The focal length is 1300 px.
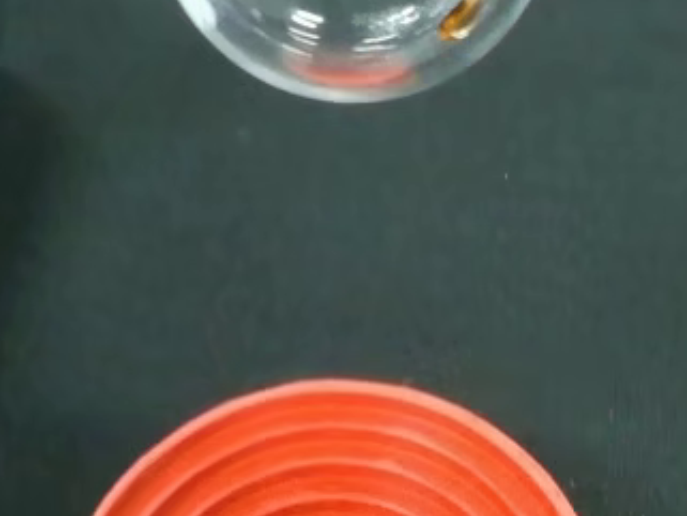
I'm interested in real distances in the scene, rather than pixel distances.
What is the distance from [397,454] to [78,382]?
0.096 meters

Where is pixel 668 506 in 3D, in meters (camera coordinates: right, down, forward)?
(0.072, 0.055, 0.298)

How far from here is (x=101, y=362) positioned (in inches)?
13.11

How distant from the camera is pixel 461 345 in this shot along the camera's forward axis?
333 millimetres

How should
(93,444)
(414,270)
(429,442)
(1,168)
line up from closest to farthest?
(429,442) < (93,444) < (414,270) < (1,168)

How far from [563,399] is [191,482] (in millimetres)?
101

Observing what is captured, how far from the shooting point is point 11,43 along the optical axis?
0.431 meters

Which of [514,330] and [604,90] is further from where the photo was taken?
[604,90]

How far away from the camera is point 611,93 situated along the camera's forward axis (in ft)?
1.315

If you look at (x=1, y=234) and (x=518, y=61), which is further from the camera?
(x=518, y=61)

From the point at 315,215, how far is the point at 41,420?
9.5cm

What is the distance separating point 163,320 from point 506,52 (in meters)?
0.149

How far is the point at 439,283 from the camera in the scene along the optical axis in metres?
0.348

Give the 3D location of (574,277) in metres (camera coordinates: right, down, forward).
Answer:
(0.061, 0.005, 0.348)

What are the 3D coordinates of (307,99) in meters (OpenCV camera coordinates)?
(-0.011, -0.049, 0.404)

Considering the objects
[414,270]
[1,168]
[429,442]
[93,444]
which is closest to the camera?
[429,442]

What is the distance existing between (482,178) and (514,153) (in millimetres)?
15

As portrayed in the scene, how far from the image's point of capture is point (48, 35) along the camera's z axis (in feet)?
1.420

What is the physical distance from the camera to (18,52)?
42.7 centimetres

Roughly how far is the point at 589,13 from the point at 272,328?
0.552 feet

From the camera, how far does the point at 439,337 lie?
0.335 m

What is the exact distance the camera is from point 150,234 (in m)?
0.365
